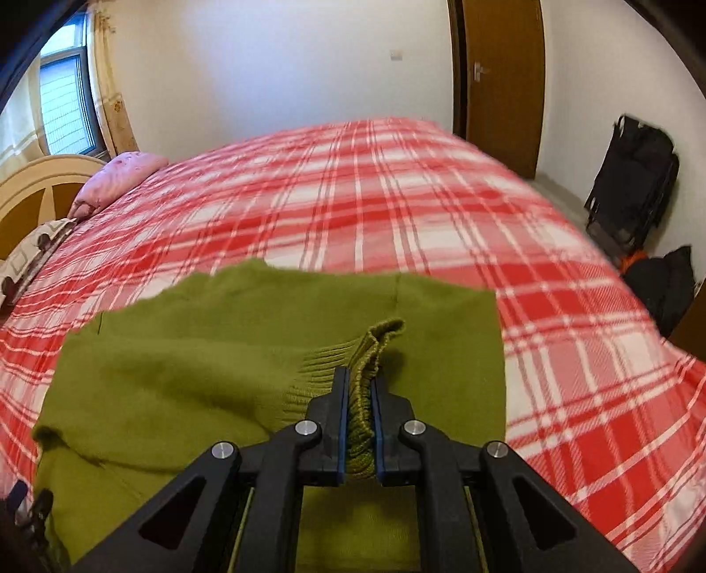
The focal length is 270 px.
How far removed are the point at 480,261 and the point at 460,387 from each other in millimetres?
141

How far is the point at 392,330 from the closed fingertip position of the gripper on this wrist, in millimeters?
30

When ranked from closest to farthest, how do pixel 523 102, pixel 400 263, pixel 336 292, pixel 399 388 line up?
pixel 399 388 → pixel 336 292 → pixel 400 263 → pixel 523 102

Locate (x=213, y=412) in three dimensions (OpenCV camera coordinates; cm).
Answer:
(-8.4, 6.4, 13.5)

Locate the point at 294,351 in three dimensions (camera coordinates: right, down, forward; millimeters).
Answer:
(-37, 29, 160)

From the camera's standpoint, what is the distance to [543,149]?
1.745 meters

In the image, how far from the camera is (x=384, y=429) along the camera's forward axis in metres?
0.079

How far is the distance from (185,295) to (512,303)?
29.2cm

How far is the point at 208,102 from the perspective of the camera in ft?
4.686

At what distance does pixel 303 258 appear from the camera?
0.259 meters

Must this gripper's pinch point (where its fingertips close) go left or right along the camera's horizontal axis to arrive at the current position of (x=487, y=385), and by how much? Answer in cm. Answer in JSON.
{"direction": "right", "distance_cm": 6.9}

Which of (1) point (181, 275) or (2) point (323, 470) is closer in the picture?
(2) point (323, 470)

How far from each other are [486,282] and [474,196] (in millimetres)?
179

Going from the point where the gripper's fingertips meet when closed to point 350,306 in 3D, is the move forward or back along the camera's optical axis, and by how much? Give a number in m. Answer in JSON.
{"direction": "forward", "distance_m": 0.053}

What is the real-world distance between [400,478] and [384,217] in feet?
0.910

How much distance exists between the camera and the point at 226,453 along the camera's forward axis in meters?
0.061

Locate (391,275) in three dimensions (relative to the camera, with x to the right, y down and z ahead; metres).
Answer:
(0.025, -0.020, 0.193)

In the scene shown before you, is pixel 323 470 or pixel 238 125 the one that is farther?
pixel 238 125

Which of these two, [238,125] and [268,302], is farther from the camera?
[238,125]

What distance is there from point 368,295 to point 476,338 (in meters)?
0.077

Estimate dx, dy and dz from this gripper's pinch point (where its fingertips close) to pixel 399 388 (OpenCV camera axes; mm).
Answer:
(22, 8, 7)

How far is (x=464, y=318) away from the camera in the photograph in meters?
0.154

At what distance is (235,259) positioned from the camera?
27.5cm

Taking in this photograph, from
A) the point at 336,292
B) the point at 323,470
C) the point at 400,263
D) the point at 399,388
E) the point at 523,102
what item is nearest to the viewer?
the point at 323,470

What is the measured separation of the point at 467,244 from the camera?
24.5cm

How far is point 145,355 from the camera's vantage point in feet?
0.507

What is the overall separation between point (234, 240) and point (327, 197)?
14.1 centimetres
